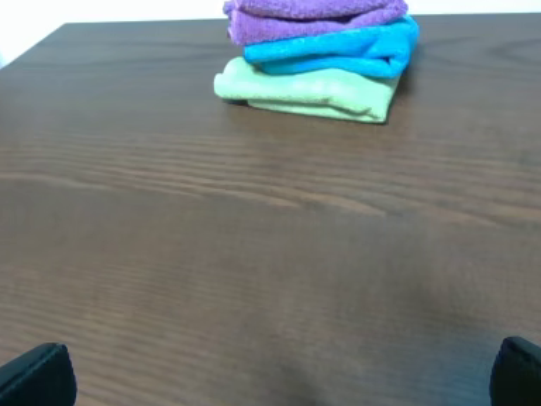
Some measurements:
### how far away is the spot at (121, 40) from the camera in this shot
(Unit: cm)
61 cm

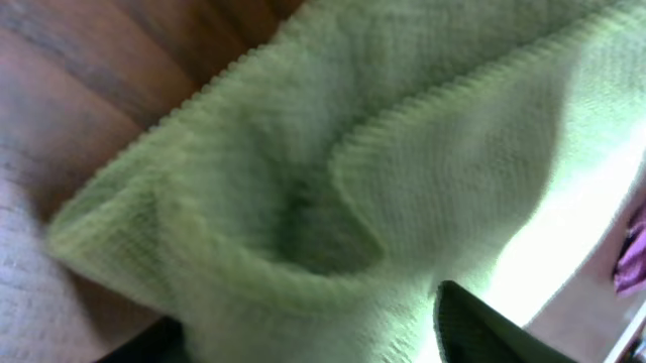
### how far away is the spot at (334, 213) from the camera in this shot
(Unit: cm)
8 cm

